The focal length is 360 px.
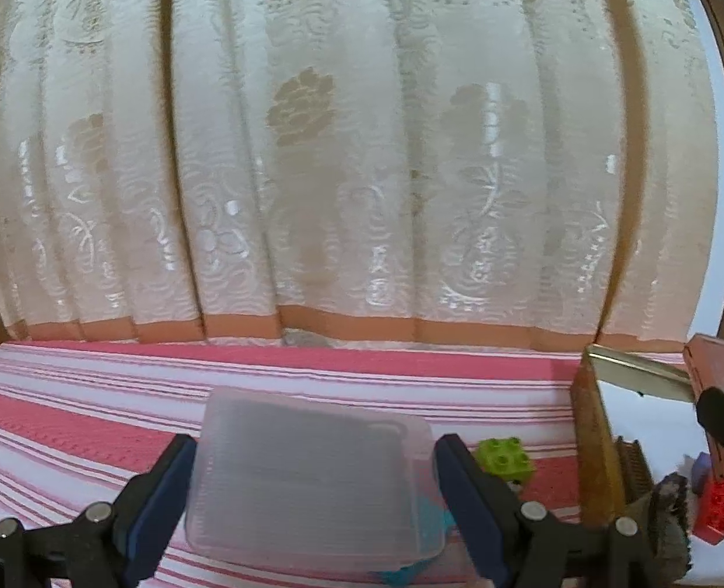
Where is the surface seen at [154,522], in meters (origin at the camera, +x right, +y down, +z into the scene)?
(-0.047, 0.052, 0.059)

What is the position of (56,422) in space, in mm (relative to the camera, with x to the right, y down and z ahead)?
(-278, 109, 222)

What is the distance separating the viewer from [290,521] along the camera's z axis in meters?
0.08

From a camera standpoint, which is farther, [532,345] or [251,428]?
[532,345]

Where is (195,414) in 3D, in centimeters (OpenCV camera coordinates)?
(-14.1, 10.0, 26.6)

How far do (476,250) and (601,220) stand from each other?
6.94 inches

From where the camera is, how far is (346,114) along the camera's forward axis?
31.2 centimetres

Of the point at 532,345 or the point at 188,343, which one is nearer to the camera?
the point at 188,343

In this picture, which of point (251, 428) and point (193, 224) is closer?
point (251, 428)

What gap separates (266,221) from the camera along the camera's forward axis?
379 millimetres

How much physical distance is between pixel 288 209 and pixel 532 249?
0.902ft

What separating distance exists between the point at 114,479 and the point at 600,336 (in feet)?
1.88

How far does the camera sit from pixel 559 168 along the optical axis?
0.36 meters

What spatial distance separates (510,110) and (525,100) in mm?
24

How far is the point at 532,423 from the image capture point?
0.28 meters

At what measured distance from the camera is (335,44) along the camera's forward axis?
0.29 meters

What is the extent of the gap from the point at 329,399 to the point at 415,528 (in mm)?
226

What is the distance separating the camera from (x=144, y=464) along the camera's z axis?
0.661ft

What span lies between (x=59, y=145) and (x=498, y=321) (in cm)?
57.7

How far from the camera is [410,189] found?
1.152 feet

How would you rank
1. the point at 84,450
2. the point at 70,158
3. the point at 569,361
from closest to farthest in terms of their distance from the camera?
the point at 84,450 < the point at 70,158 < the point at 569,361

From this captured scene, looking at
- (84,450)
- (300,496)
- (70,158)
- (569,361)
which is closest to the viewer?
(300,496)

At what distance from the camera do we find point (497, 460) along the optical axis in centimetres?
18.6
